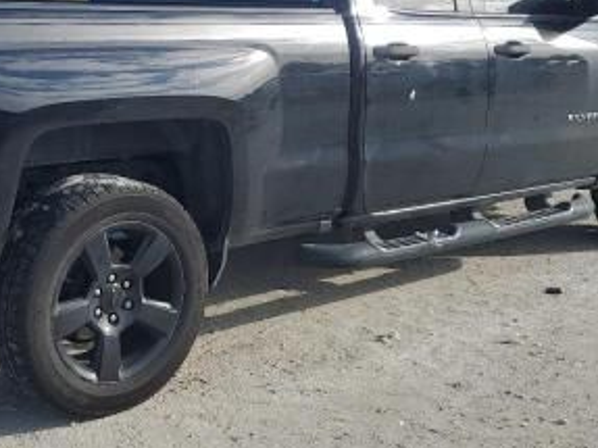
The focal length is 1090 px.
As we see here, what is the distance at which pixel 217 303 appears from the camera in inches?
208

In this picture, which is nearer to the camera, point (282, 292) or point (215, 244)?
point (215, 244)

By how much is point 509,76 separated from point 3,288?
9.05 feet

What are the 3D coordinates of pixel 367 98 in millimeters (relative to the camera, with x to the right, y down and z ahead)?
(284, -522, 4604)

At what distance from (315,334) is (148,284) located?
102 centimetres

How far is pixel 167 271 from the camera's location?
13.4 feet

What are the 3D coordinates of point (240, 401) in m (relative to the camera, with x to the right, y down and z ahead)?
(-0.22, 0.66, 4.15)

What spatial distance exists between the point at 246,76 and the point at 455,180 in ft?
4.68

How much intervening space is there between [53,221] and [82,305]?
349 mm

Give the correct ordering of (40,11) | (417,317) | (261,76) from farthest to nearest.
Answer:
1. (417,317)
2. (261,76)
3. (40,11)

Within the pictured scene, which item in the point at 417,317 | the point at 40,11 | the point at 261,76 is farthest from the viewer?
the point at 417,317

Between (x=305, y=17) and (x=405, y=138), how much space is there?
759 millimetres

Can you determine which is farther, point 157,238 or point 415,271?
point 415,271

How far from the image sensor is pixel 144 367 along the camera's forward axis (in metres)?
4.03

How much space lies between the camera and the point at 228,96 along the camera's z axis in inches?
160

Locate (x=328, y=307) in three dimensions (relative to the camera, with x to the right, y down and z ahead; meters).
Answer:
(0.13, 0.39, 5.28)

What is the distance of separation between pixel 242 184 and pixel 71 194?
0.75 metres

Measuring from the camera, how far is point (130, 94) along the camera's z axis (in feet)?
12.4

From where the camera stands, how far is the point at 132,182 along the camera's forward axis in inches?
154

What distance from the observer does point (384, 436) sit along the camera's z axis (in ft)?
12.8

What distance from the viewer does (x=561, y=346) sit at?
4.87 metres

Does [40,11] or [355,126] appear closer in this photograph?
[40,11]

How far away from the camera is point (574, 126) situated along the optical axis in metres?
5.75
